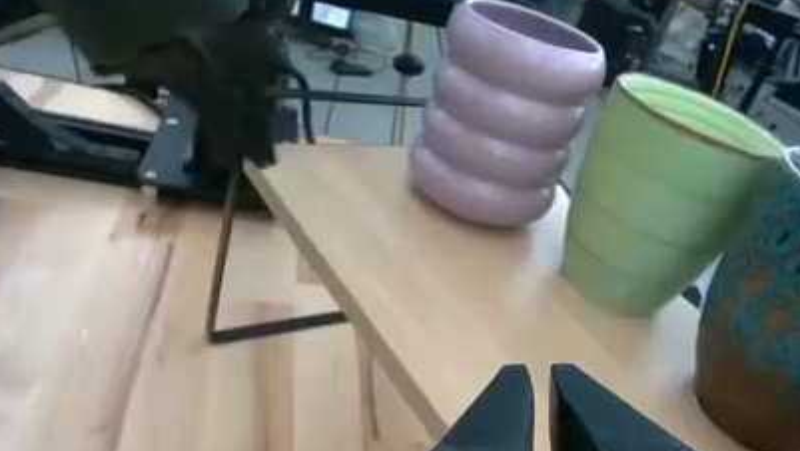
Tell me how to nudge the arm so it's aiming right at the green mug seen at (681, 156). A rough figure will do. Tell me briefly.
7 centimeters right and 1 centimeter up, then it's aligned.
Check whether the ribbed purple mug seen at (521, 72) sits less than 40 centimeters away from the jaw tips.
Yes.
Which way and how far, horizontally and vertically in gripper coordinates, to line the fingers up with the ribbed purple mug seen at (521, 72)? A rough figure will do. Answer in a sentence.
Aligning the claw with the ribbed purple mug seen at (521, 72) in the gripper's frame takes 1 centimeter right and 4 centimeters up.
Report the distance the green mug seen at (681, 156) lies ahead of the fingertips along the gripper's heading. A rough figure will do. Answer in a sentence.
That'd be 18 centimeters.
